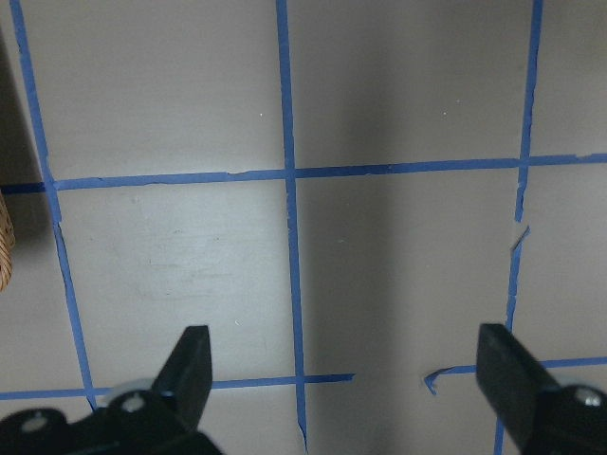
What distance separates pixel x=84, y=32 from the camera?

Depth: 40 centimeters.

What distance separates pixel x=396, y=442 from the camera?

Depth: 54 centimeters.

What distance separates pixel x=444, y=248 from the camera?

Depth: 47 centimeters.

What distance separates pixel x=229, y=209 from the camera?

Depth: 45 centimeters.

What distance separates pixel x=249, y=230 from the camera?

Depth: 46 centimeters.

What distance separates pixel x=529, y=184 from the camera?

Depth: 46 centimeters.

